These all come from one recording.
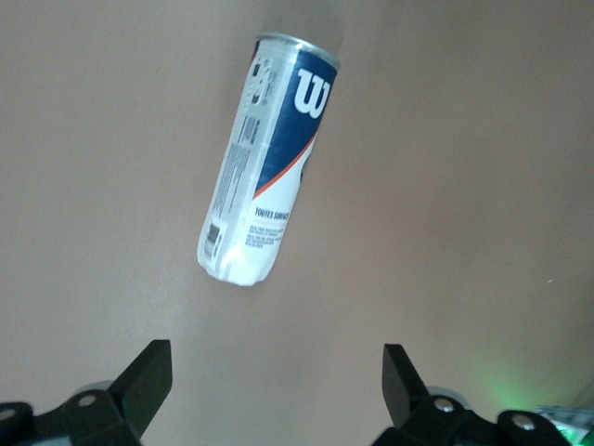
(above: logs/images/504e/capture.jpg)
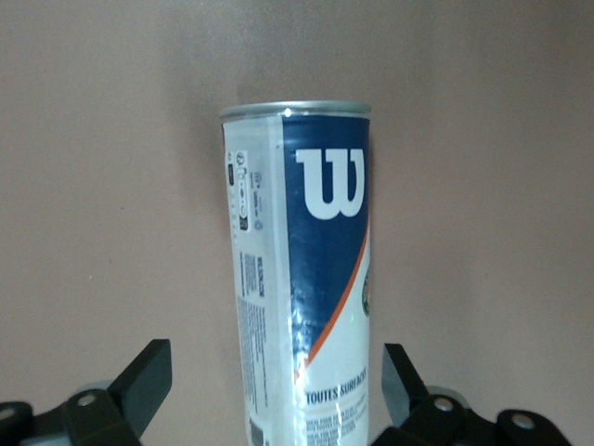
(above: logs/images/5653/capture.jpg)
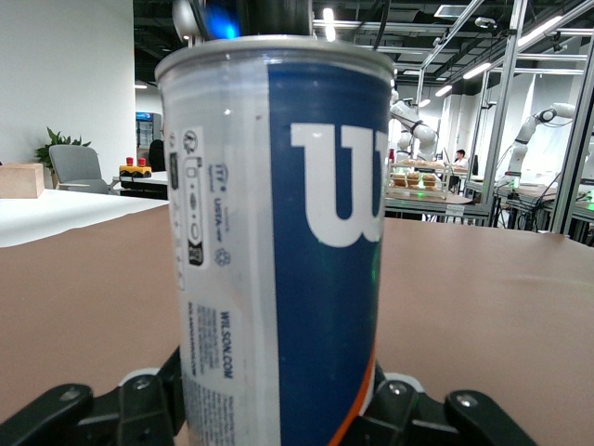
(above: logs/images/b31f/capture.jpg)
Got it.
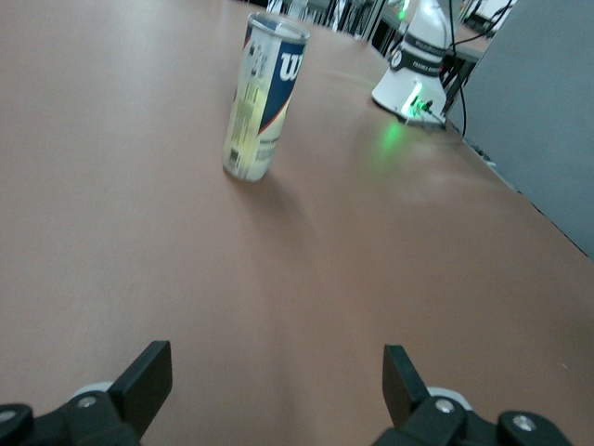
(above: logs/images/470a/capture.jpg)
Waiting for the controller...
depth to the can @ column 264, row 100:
454 millimetres
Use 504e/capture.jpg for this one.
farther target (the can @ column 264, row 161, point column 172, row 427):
Point column 172, row 427
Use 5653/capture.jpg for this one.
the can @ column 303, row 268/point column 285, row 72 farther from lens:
Point column 285, row 72
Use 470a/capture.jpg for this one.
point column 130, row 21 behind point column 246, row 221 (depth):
378 millimetres
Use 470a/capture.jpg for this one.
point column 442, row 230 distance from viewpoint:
610 millimetres
